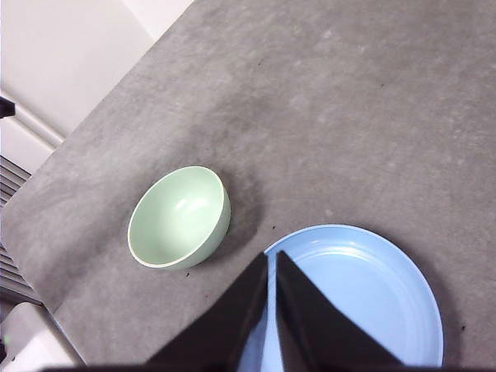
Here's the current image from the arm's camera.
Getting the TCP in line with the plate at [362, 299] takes 3 inches to the right and 7 inches down.
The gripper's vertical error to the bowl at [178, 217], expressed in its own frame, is 7 inches down.
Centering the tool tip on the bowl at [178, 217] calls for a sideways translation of 5 inches to the left.
